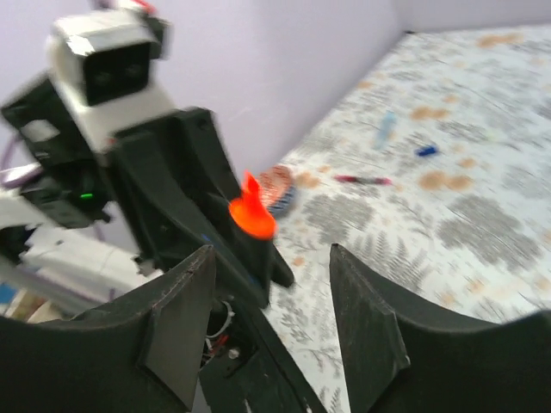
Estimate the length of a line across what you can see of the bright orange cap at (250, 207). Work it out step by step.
Actual size ~ 1.6 cm
Opposite edges: (231, 216), (261, 203)
Apparent size = sqrt((261 - 231)**2 + (216 - 203)**2) = 33 px
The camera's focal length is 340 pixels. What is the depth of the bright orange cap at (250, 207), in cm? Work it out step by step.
Depth = focal length * actual size / apparent size = 340 * 1.6 / 33 = 16.5 cm
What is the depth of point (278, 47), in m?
0.757
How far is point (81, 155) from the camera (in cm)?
24.4
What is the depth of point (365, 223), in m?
0.543
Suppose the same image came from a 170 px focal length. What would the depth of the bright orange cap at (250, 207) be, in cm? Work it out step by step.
Depth = focal length * actual size / apparent size = 170 * 1.6 / 33 = 8.2 cm
